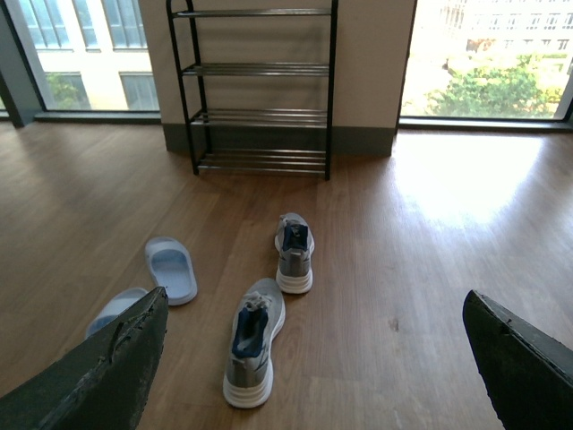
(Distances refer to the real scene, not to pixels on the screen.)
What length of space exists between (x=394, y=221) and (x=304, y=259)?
16.81 inches

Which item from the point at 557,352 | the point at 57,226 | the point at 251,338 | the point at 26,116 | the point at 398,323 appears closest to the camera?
the point at 557,352

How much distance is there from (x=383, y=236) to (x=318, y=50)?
73.6 centimetres

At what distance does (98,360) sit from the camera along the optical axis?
0.070 metres

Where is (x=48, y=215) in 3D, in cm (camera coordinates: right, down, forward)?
(-75.8, -1.2, 112.7)

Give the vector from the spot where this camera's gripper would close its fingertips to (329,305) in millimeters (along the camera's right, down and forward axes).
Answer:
(88, 170, 694)

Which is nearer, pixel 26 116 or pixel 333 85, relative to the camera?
pixel 333 85

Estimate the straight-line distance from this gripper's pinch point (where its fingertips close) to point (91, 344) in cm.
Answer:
5.5

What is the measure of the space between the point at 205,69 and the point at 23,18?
129.7cm

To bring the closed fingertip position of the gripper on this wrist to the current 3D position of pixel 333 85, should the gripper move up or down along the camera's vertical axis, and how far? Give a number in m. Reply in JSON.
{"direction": "up", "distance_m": 0.494}

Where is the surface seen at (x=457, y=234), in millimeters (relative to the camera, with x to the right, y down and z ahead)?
(498, 44, 1032)

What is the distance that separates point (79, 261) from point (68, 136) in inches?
42.83

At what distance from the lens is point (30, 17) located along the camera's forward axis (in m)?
1.895

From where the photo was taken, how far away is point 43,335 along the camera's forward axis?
0.738 metres

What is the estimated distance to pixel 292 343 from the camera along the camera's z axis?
2.337 ft

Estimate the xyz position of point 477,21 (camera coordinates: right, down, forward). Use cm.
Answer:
(89.1, -92.1, 164.7)

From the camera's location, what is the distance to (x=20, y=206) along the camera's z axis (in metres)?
1.179

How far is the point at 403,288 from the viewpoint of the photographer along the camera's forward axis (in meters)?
0.839

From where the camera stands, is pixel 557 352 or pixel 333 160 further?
pixel 333 160

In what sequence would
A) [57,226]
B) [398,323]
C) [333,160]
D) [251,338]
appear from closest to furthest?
1. [251,338]
2. [398,323]
3. [57,226]
4. [333,160]

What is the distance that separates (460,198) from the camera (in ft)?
3.971

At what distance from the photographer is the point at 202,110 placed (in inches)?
56.18

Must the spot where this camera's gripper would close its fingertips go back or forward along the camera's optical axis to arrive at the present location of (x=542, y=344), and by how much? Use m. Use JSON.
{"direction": "back", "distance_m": 0.024}

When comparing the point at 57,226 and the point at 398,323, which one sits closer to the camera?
the point at 398,323

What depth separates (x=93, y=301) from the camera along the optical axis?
0.813 metres

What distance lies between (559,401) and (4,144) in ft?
7.016

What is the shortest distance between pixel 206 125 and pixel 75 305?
0.875 metres
